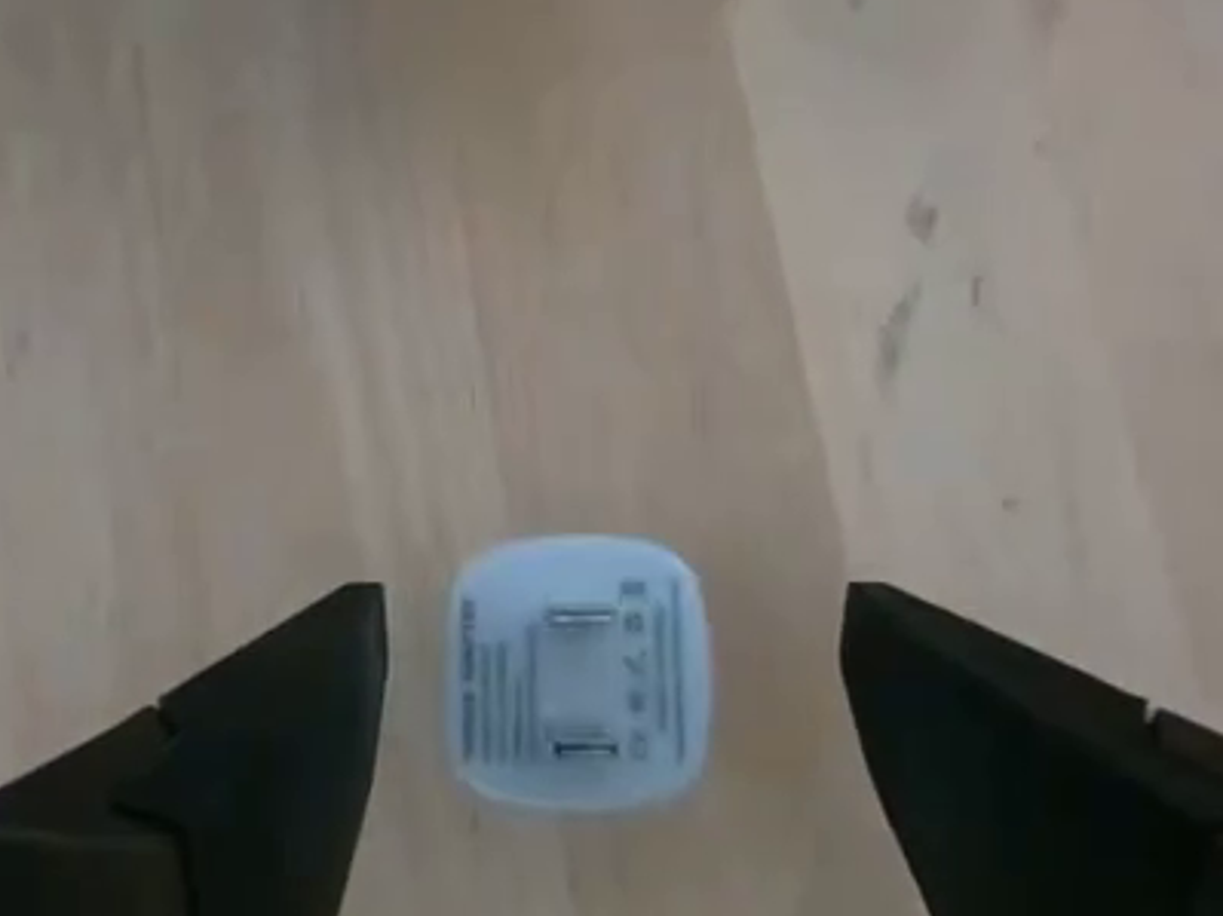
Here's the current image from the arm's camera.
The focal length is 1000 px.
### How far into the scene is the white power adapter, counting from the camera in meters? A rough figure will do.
0.11 m.

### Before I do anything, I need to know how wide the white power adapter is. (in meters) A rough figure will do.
0.03 m.

